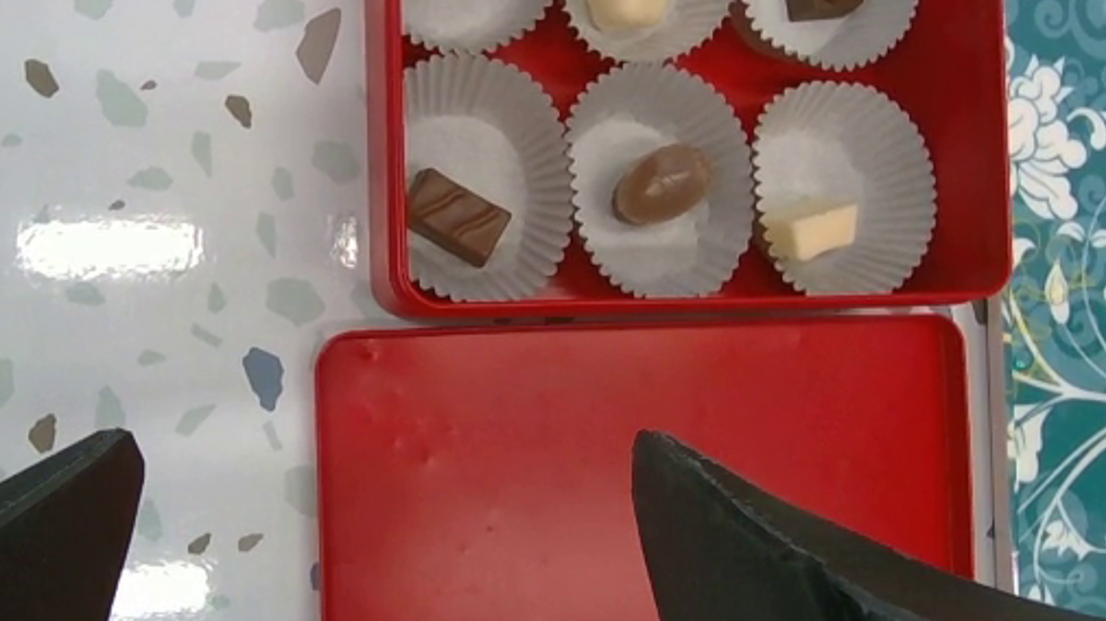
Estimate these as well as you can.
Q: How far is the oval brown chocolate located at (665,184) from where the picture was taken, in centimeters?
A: 29 cm
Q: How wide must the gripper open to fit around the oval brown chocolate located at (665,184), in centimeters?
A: 2 cm
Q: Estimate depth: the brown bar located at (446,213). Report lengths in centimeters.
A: 28 cm
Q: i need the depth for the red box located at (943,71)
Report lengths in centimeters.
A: 29 cm
